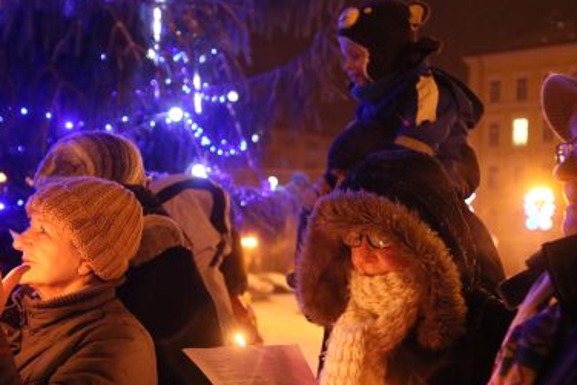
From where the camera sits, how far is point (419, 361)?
8.17 ft

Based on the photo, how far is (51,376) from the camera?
7.62 ft

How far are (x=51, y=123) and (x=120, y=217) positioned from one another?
5569 mm

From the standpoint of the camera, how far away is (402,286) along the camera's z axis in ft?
8.51

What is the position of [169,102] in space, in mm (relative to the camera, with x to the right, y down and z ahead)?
(-1548, -1176, 8936)

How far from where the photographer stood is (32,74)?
7380 mm

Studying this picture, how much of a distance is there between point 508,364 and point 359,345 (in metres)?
0.91

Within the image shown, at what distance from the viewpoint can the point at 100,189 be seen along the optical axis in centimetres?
266

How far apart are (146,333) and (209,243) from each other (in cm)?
206

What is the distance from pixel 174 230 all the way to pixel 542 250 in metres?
1.80

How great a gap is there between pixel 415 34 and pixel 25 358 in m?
3.32

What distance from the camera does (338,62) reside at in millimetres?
10229

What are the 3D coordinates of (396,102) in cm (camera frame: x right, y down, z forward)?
(71, -59, 434)

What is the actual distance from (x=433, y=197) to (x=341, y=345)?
717 millimetres

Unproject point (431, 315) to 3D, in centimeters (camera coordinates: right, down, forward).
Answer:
(55, 47, 251)

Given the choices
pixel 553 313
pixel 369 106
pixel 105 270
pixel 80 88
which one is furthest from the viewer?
pixel 80 88

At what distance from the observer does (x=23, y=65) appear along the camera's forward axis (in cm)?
734

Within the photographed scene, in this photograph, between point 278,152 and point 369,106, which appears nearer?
point 369,106

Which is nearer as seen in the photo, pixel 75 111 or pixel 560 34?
pixel 75 111

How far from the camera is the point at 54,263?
8.29 feet

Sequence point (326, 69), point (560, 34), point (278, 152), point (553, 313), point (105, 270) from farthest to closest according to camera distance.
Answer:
point (278, 152) → point (560, 34) → point (326, 69) → point (105, 270) → point (553, 313)

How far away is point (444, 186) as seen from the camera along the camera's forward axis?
2.81 meters

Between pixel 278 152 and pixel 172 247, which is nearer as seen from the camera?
pixel 172 247
